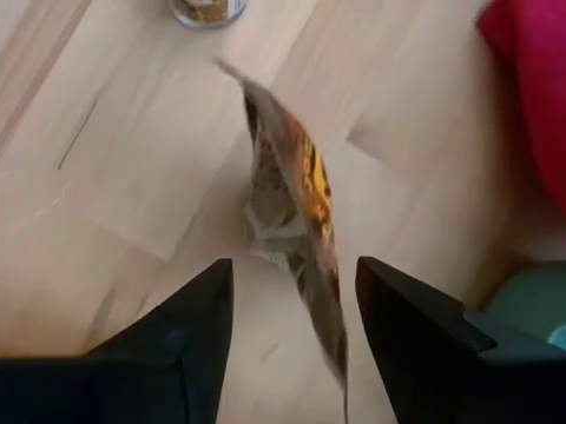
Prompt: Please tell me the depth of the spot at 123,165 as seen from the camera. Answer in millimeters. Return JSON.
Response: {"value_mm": 180}

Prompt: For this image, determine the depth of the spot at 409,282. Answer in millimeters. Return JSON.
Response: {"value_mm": 90}

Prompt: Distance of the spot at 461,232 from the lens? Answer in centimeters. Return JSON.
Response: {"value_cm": 20.4}

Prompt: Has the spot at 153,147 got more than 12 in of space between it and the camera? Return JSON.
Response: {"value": false}

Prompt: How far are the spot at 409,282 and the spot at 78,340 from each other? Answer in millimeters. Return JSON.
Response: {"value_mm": 162}

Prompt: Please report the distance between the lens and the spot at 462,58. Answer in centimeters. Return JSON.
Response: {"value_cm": 20.2}

